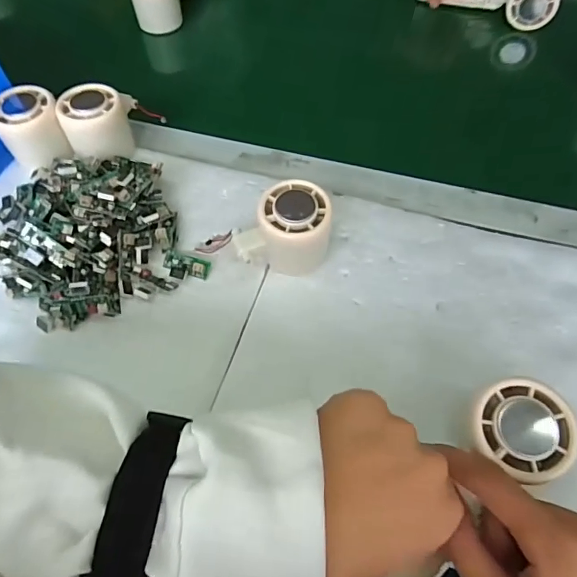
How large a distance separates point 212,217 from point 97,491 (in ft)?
0.836

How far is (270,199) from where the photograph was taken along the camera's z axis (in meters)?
0.335

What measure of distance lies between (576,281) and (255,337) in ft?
0.839

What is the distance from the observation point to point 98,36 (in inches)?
34.94

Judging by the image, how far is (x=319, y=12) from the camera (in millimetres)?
824

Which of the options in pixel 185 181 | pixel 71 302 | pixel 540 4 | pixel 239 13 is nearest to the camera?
pixel 71 302

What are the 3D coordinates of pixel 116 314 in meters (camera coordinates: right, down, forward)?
(-0.130, 0.020, 0.349)

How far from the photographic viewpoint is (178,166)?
420 millimetres

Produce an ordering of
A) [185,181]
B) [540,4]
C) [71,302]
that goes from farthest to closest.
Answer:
[540,4] → [185,181] → [71,302]

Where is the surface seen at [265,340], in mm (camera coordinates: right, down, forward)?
(-17, 39, 348)

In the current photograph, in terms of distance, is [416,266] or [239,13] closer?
[416,266]

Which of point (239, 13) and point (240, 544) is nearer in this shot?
point (240, 544)

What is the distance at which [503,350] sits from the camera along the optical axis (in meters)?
0.331

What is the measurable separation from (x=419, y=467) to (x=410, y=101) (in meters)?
0.877

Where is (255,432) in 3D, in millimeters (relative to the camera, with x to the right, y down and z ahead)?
(-14, 59, 193)

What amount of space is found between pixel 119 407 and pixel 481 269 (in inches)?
11.48

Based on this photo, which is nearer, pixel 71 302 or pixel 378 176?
pixel 71 302

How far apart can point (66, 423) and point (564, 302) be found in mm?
345

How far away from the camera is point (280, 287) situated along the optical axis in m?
0.368

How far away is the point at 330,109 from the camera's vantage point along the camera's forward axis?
962 millimetres

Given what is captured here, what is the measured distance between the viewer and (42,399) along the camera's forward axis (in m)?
0.204

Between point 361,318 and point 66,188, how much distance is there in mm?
255

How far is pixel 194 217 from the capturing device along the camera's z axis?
39.3 cm
